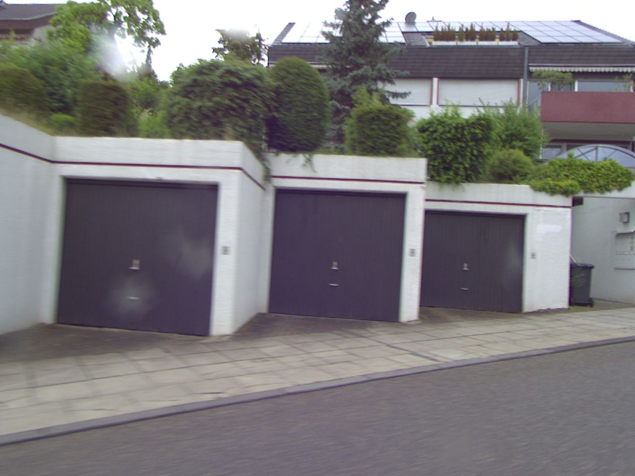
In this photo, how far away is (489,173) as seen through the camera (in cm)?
1271

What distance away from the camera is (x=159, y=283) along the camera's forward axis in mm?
7083

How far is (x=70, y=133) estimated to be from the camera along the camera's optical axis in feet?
23.2

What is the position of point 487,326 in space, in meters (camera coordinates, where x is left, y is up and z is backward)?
(-2.67, -1.35, -8.13)

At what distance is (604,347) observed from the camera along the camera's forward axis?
7.06 meters

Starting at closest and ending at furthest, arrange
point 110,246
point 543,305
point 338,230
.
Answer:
point 110,246, point 338,230, point 543,305

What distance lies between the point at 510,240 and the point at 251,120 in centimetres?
658

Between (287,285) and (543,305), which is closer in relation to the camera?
(287,285)

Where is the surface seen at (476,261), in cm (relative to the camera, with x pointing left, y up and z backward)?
(-356, -50, -1159)

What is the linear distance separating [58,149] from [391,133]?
568cm

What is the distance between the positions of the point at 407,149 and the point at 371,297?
305 cm

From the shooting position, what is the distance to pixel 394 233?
917 cm

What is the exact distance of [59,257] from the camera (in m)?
7.13

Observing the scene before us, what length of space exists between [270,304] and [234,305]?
199 centimetres

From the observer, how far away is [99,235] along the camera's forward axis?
23.4ft

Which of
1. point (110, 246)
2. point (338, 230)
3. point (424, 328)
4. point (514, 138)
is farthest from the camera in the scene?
point (514, 138)

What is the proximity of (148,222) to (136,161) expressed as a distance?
879mm

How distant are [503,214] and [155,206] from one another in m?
7.98

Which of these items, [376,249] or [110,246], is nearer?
[110,246]

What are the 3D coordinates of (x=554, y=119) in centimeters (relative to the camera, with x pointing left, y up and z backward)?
(-925, 448, -2033)

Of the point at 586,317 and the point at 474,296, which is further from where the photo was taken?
the point at 474,296

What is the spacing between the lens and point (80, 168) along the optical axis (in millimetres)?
7029

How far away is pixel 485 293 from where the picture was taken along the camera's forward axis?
11.5m
